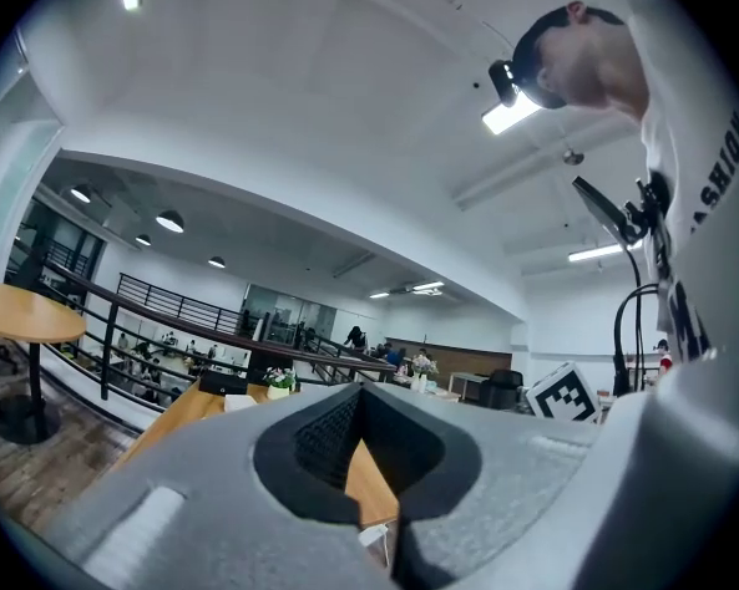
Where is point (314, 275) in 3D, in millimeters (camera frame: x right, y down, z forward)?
(-1944, -685, 6481)

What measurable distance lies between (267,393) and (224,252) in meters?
6.197

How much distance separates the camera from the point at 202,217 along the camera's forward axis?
13.877 feet

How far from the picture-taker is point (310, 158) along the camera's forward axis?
1639 millimetres

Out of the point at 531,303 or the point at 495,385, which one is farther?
the point at 531,303

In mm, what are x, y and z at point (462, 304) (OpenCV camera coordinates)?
(2845, 291, 5412)

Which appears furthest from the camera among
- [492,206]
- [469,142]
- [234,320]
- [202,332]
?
[234,320]

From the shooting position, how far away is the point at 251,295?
18.766ft

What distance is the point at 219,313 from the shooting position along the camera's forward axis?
17.251 ft

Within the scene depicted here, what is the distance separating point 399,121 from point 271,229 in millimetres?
4343

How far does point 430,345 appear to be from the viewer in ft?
19.516

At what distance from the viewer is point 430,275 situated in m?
2.384

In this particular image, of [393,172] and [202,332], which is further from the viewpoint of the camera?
[393,172]

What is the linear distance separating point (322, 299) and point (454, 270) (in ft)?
16.372

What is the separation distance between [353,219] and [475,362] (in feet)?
15.938

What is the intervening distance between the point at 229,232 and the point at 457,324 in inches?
303.60

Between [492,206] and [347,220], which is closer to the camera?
[347,220]

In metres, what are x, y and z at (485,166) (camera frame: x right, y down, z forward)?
(1.614, -1.775, 2.065)

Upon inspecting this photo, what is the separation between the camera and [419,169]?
240.4 centimetres

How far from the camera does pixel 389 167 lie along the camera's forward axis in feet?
7.034

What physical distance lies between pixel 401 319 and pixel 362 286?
198.6cm

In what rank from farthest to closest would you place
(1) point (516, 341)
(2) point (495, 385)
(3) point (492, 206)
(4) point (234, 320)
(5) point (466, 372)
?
(4) point (234, 320) > (5) point (466, 372) > (1) point (516, 341) > (3) point (492, 206) > (2) point (495, 385)

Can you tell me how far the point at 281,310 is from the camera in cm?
616.2
